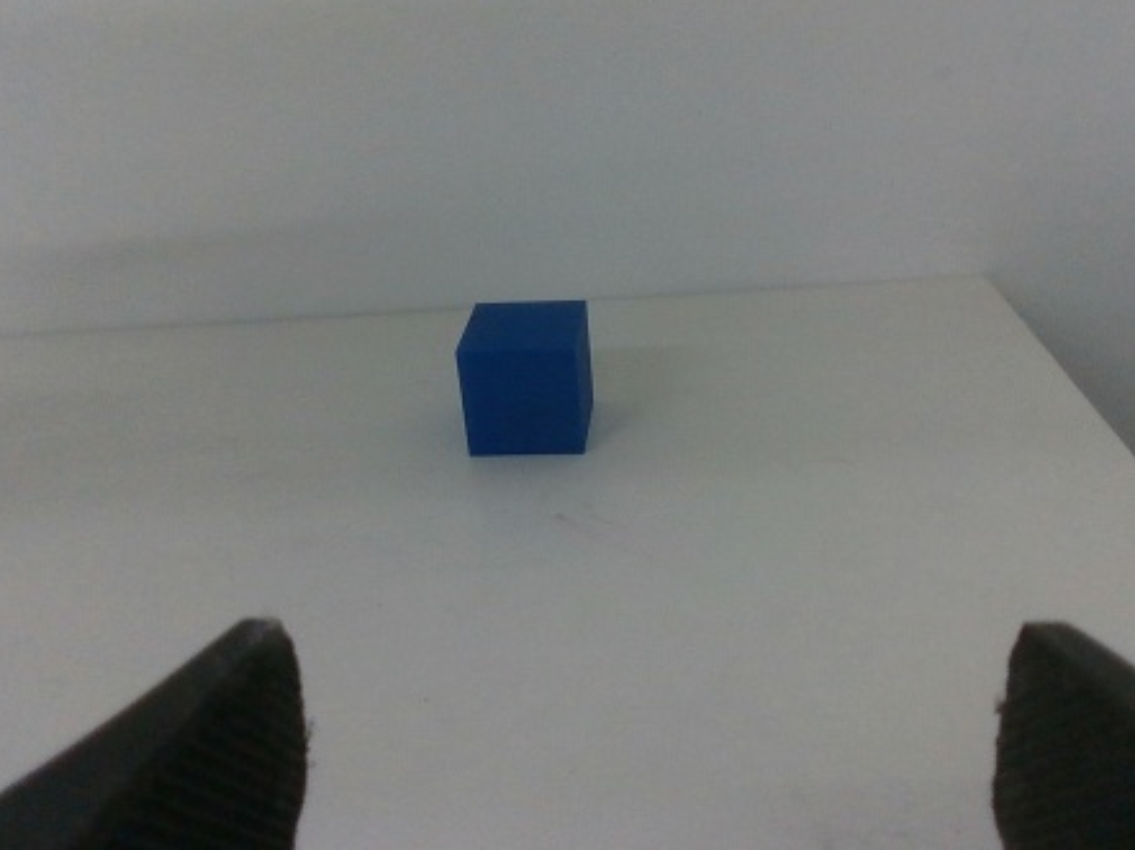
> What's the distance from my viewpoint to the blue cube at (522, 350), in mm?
Roughly 466 mm.
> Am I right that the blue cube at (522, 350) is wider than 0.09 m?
No.
